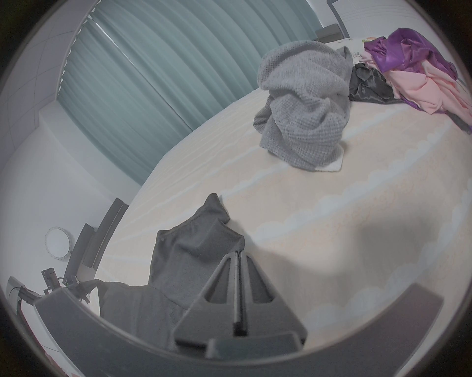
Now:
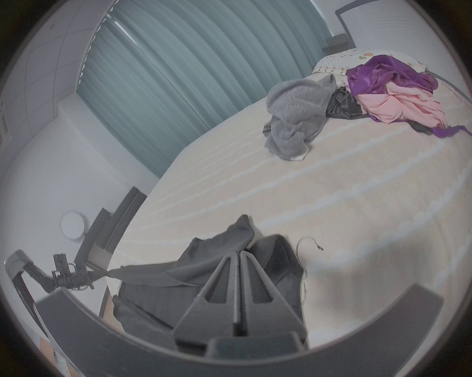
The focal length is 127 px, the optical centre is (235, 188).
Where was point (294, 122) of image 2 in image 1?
[319, 95]
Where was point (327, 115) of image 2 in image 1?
[350, 98]
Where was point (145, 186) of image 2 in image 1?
[128, 196]
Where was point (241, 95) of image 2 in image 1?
[227, 93]
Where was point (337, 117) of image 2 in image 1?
[365, 101]
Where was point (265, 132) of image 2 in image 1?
[257, 124]
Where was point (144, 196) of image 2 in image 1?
[127, 206]
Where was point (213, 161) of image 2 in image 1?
[187, 171]
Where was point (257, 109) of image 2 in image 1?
[244, 102]
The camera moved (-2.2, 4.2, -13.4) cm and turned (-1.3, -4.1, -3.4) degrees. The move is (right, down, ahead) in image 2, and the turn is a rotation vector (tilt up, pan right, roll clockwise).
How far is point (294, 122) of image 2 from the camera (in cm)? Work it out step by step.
Same point in image 1: (319, 95)
Lens distortion: too large to triangulate
Depth by eye ≈ 22.2 cm
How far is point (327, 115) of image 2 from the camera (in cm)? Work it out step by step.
Same point in image 1: (350, 98)
Lens distortion: too large to triangulate
Depth by eye ≈ 26.2 cm
